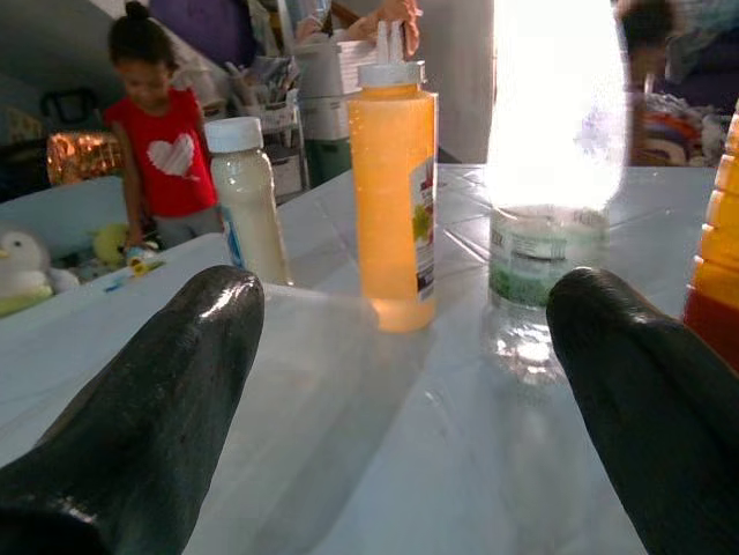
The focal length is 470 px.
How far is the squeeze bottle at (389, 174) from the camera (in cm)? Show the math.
Physical span ~ 4.8 cm
Endpoints: (353, 174), (434, 174)
Span in pixels = 434 - 353 = 81 px
Distance = focal length * physical span / span in pixels = 470 * 4.8 / 81 = 27.9 cm
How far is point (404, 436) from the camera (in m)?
0.231
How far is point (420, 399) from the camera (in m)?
0.255
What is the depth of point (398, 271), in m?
0.285
